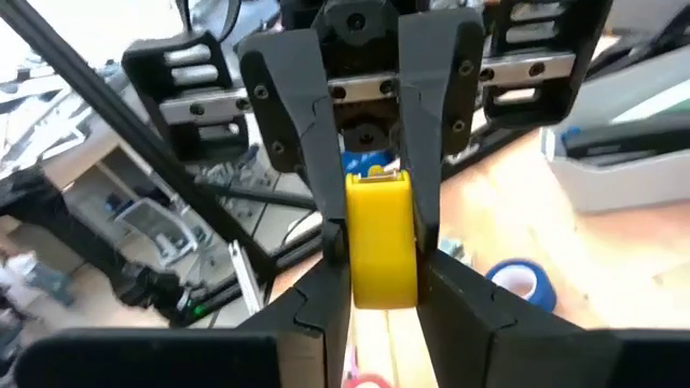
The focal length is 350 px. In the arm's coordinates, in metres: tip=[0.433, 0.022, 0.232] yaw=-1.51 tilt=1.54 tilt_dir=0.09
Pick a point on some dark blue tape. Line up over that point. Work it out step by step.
Dark blue tape: at (542, 296)
Where the gripper would land: (379, 255)
Error right in the image ≈ 0.051 m
Error up in the image ≈ 0.150 m, ignoring height (the point only appears below the landing spot because of the viewpoint)
Image right, in the arm's axes = (cos(yaw), sin(yaw)) = (cos(-1.51), sin(-1.51)) = (0.061, -0.998)
Image up, in the arm's axes = (-sin(yaw), cos(yaw)) = (0.998, 0.061)
Move = error right * image right + error up * image up = 0.051 * (0.061, -0.998) + 0.150 * (0.998, 0.061) = (0.153, -0.042) m
New position = tip + move = (0.433, 0.022) + (0.153, -0.042) = (0.586, -0.020) m
Distance to move = sqrt(0.153^2 + (-0.042)^2) = 0.159 m
Lined up to begin with (within 0.02 m)? 0.159 >= 0.02, so no
